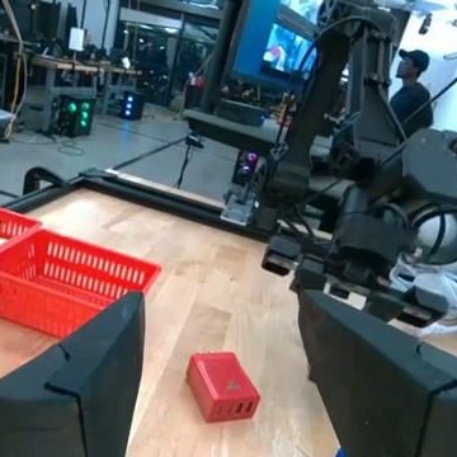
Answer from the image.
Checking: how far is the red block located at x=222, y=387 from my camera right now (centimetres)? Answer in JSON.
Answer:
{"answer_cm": 34.2}
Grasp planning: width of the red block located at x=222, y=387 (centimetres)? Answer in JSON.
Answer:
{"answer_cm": 4.9}
